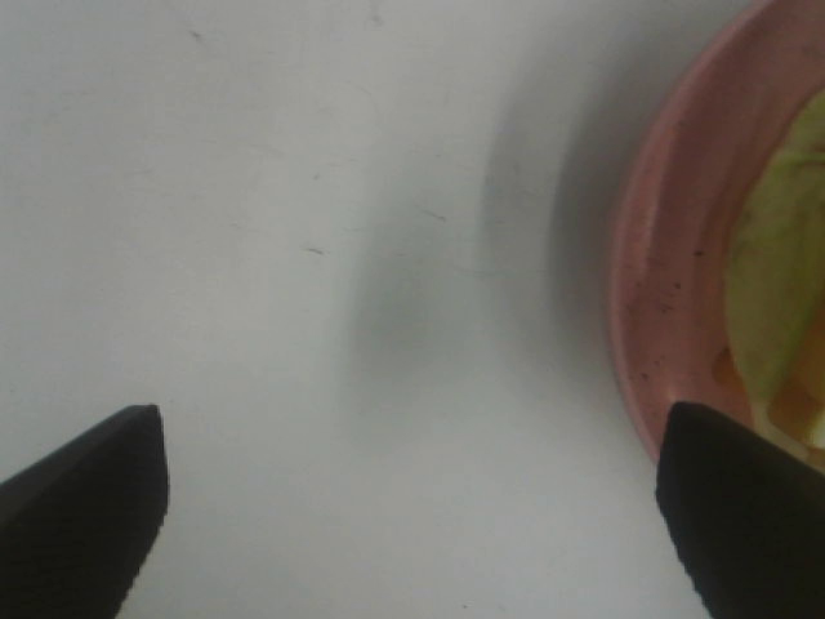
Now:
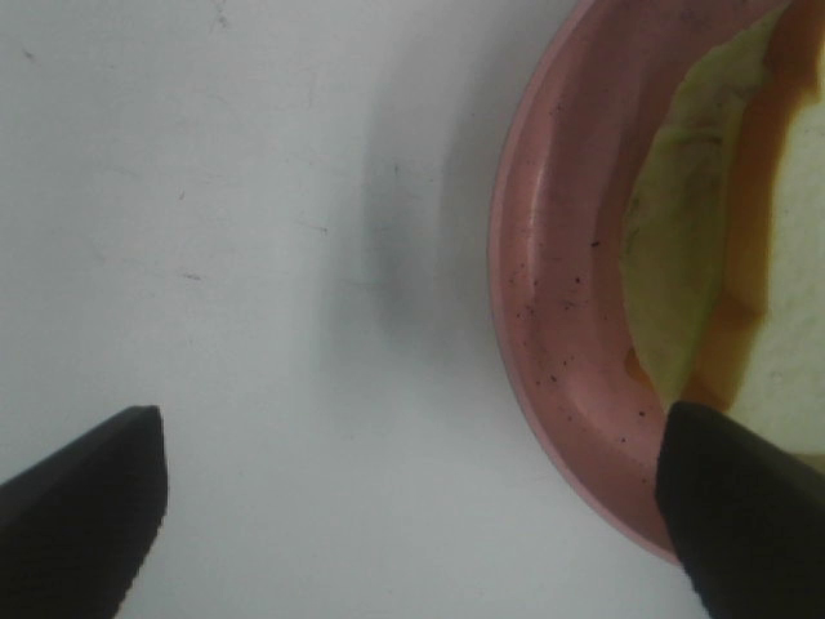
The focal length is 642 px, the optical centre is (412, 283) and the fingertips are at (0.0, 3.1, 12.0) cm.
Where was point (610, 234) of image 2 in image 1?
[714, 245]
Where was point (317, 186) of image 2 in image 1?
[441, 177]
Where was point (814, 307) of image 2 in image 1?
out of view
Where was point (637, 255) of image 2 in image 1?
[743, 266]
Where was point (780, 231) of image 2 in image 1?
out of view
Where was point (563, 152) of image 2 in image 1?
[679, 165]
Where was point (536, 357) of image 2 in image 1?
[631, 355]
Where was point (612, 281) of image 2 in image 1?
[712, 289]
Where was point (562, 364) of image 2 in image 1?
[654, 363]
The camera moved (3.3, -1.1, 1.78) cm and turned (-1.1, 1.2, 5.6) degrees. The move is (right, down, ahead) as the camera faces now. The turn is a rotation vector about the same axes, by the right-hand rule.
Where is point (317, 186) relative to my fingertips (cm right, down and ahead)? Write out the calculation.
Same point in image 1: (441, 177)
Lens distortion: small
Without the rotation = (441, 177) rotated by (1.1, -1.2, -5.6) degrees = (417, 163)
Disparity in x = 417 - 317 = 100 px
Pixels from centre = 417 - 412 = 5 px
Depth = (focal length × move right - pixels from centre × move ahead) / disparity = (642 × 3.3 - 5 × 1.78) / 100 = (2118.6 - 8.9) / 100 = 2109.7 / 100 = 21.1 cm
Right of the camera = (x - centre x) × depth / focal length = (317 - 412) × 21.1 / 642 = -3.1 cm
Down from the camera = (y - centre y) × depth / focal length = (186 - 283) × 21.1 / 642 = -3.2 cm
Offset = (right, down, depth) - fingertips = (-3.1, -3.2, 21.1) - (0.0, 3.1, 12.0) = (-3.1, -6.3, 9.1) cm
Between the fingers? no
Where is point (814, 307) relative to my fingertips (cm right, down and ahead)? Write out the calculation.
Same point in image 1: out of view, so can't triangulate
Estimated depth ≈ 16.5 cm
Right of the camera = (x - centre x) × depth / focal length = (814 - 412) × 16.5 / 642 = 10.3 cm
Down from the camera = (y - centre y) × depth / focal length = (307 - 283) × 16.5 / 642 = 0.6 cm
Offset = (right, down, depth) - fingertips = (10.3, 0.6, 16.5) - (0.0, 3.1, 12.0) = (10.3, -2.5, 4.5) cm
Between the fingers? no
